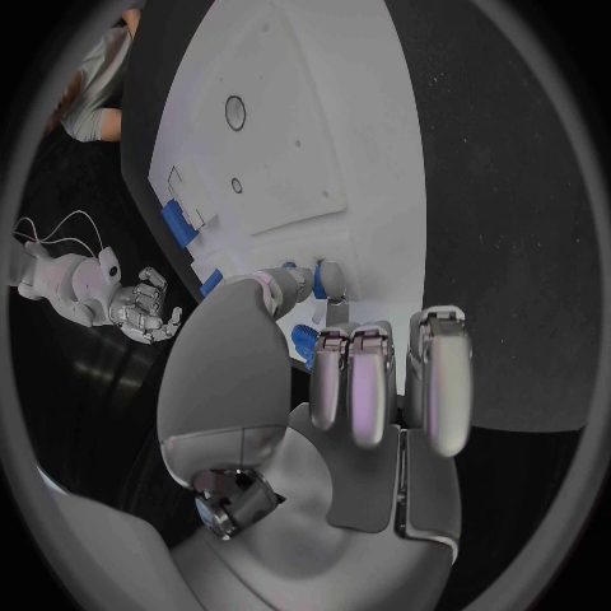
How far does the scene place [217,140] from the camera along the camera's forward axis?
0.348 ft

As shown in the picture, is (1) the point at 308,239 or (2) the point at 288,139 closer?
(2) the point at 288,139

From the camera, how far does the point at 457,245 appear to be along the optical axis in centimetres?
8.3

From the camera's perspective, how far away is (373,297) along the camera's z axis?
144mm

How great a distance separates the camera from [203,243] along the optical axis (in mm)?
243

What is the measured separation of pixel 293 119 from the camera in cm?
7.7

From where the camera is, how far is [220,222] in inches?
7.29

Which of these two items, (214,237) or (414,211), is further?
(214,237)

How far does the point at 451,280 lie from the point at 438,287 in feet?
0.036

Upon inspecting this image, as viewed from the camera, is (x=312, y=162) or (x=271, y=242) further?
(x=271, y=242)

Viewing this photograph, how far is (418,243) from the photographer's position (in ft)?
0.318

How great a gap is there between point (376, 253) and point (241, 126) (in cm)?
12.4

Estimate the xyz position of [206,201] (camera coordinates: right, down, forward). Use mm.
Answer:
(-116, -98, 164)

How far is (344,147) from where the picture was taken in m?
0.083

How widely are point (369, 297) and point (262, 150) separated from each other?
12.7 centimetres

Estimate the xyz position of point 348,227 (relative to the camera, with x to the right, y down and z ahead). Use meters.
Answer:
(0.029, -0.046, 0.116)

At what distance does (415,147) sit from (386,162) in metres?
0.018

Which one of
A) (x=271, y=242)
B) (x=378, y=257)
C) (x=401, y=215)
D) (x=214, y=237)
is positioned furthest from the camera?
(x=214, y=237)

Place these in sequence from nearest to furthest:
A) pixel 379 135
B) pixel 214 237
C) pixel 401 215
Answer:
pixel 379 135 < pixel 401 215 < pixel 214 237

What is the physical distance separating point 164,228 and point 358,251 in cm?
43.8

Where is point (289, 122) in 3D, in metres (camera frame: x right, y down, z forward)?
(-0.010, -0.088, 0.080)

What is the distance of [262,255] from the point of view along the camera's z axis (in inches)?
6.80

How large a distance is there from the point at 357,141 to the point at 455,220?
0.071m
